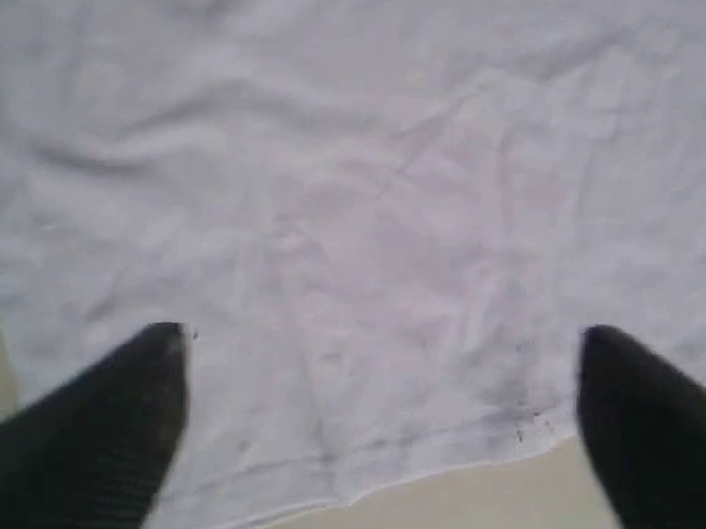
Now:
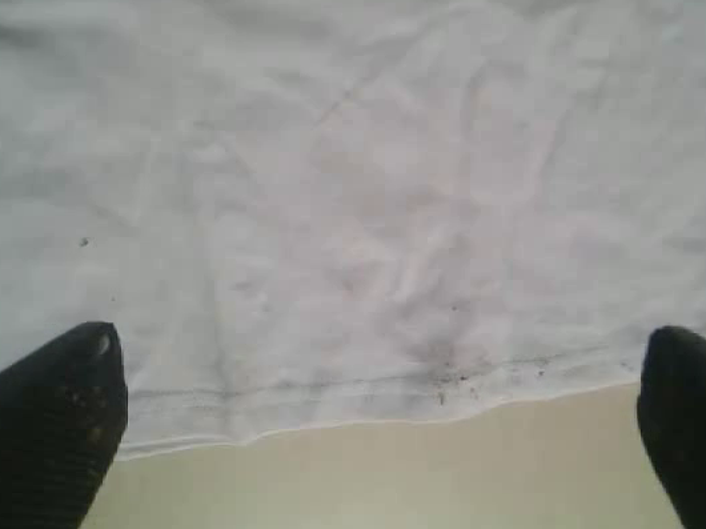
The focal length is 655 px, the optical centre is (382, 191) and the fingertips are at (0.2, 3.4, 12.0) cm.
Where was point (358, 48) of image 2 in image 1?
[402, 131]
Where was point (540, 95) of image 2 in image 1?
[563, 147]
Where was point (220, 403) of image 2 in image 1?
[324, 467]
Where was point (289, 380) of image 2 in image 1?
[381, 438]
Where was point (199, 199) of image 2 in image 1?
[284, 283]
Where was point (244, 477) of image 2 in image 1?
out of view
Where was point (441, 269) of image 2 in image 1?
[501, 316]
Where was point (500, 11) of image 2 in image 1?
[518, 80]
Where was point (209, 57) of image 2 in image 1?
[282, 160]
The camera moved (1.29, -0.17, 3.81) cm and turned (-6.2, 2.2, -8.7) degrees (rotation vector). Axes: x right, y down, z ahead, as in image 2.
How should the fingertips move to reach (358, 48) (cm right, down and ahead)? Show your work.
In image 1: (402, 131)
Lens distortion: small
Corrected for the turn = (402, 131) rotated by (6.2, -2.2, 8.7) degrees = (391, 61)
Shift in x = 391 − 358 = 33 px
Pixels from centre = 391 − 382 = 9 px
Depth = (focal length × move right − pixels from centre × move ahead) / shift = (655 × 1.29 − 9 × 3.81) / 33 = (844.95 − 34.29) / 33 = 810.66 / 33 = 24.6 cm
Right of the camera = (x − centre x) × depth / focal length = (358 − 382) × 24.6 / 655 = -0.9 cm
Down from the camera = (y − centre y) × depth / focal length = (48 − 191) × 24.6 / 655 = -5.4 cm
Offset = (right, down, depth) − fingertips = (-0.9, -5.4, 24.6) − (0.2, 3.4, 12.0) = (-1.1, -8.8, 12.6) cm
Between the fingers? no
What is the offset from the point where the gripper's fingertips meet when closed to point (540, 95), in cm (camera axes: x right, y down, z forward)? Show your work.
In image 1: (563, 147)
Lens distortion: small
Corrected for the turn = (563, 147) rotated by (6.2, -2.2, 8.7) degrees = (548, 102)
Shift in x = 548 − 540 = 8 px, too small to triangulate
Depth by eye ≈ 27.0 cm
Right of the camera = (x − centre x) × depth / focal length = (540 − 382) × 27.0 / 655 = 6.5 cm
Down from the camera = (y − centre y) × depth / focal length = (95 − 191) × 27.0 / 655 = -4.0 cm
Offset = (right, down, depth) − fingertips = (6.5, -4.0, 27.0) − (0.2, 3.4, 12.0) = (6.3, -7.4, 15.0) cm
Between the fingers? no
